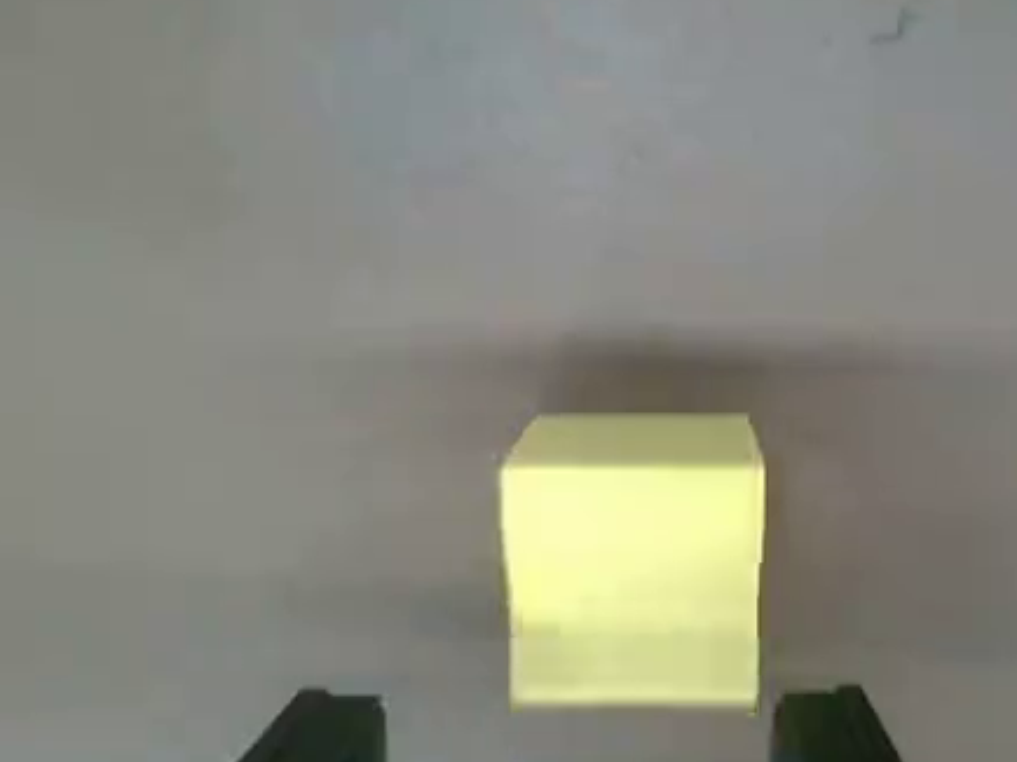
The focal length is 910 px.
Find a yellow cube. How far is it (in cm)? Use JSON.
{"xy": [631, 580], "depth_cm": 21.1}
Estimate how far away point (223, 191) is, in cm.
25.5
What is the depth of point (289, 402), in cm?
26.6
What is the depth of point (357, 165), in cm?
25.2
